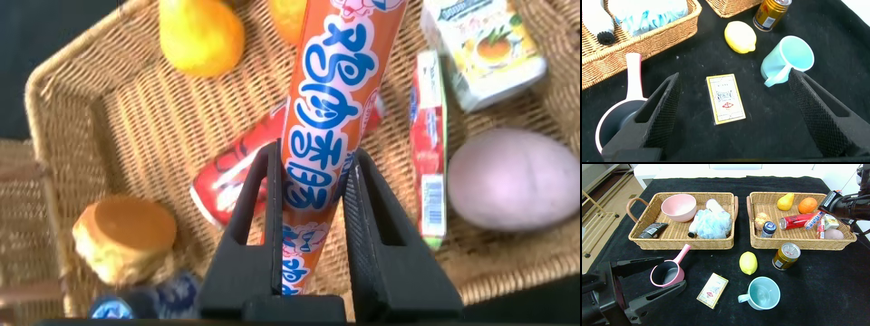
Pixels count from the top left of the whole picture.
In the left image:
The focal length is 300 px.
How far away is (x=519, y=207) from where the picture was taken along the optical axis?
169 millimetres

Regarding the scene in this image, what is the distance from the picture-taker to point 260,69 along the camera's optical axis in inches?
11.26

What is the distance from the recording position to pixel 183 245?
0.290 m

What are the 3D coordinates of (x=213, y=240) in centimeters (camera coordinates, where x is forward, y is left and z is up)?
(28.1, 7.1, -7.1)

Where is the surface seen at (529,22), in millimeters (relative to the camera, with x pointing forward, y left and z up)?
(192, -159, 95)

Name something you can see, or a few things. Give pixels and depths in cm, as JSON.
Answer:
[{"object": "long orange sausage", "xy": [328, 107], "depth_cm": 10.0}]

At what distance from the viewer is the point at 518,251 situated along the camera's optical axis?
0.184 meters

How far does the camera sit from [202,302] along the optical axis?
7.1 centimetres

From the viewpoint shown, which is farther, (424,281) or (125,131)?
(125,131)

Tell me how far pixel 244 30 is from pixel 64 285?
275 mm

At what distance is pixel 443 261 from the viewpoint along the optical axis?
21.3 centimetres

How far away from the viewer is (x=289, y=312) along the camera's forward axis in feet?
0.214

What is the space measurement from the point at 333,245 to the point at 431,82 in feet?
0.480

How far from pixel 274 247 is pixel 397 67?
215 mm

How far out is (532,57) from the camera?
0.180 metres

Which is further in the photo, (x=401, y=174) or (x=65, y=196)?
(x=65, y=196)

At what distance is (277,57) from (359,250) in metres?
0.230

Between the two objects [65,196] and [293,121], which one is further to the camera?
[65,196]
